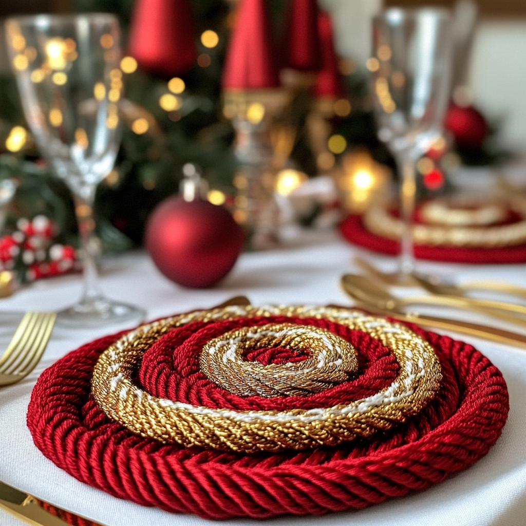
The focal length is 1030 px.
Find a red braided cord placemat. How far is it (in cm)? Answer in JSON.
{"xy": [266, 472], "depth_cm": 51.7}
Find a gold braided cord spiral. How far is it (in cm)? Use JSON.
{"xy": [265, 424], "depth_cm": 54.4}
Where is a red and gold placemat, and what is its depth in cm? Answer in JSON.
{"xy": [311, 431], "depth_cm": 54.2}
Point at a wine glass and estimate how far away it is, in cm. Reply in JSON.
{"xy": [74, 125], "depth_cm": 80.3}
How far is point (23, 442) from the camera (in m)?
0.58
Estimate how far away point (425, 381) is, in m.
0.58
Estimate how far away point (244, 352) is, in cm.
63.0
